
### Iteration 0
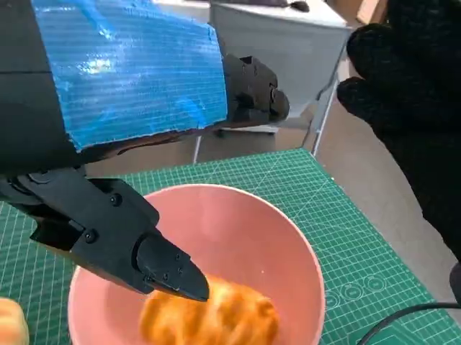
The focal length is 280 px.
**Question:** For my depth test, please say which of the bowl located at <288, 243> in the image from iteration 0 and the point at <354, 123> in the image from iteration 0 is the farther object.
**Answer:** the point at <354, 123> in the image from iteration 0

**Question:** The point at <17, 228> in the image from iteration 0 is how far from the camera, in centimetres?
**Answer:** about 35.1 centimetres


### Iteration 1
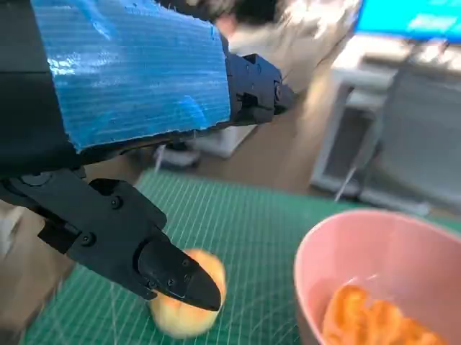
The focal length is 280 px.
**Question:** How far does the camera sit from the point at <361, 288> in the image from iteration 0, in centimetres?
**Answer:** about 33.6 centimetres

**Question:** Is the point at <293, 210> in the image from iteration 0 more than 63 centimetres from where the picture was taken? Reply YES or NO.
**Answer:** NO


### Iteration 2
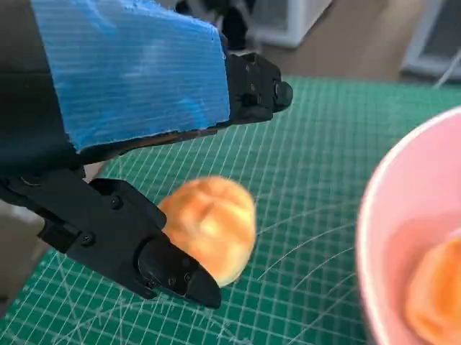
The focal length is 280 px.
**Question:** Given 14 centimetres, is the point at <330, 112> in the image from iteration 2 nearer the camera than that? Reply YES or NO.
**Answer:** NO

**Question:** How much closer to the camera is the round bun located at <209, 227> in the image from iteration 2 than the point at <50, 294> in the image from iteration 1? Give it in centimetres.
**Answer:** 10.4 centimetres

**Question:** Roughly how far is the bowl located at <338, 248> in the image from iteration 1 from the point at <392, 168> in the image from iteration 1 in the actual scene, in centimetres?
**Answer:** about 94.7 centimetres

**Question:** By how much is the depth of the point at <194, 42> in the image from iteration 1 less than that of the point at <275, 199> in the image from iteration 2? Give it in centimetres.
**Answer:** 16.0 centimetres

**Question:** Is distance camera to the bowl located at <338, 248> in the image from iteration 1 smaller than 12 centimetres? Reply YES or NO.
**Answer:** NO

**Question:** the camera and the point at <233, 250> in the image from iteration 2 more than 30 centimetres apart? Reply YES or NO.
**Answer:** NO

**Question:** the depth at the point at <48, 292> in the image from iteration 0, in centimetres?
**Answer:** about 29.7 centimetres

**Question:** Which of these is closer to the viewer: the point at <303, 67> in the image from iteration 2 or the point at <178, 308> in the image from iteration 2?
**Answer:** the point at <178, 308> in the image from iteration 2

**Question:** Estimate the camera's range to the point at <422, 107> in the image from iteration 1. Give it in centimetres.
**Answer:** about 89.0 centimetres

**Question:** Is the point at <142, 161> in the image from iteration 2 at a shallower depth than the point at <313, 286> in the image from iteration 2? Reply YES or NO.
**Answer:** NO

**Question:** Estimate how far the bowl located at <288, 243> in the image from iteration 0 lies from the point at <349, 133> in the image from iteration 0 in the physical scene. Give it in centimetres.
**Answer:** about 182.0 centimetres

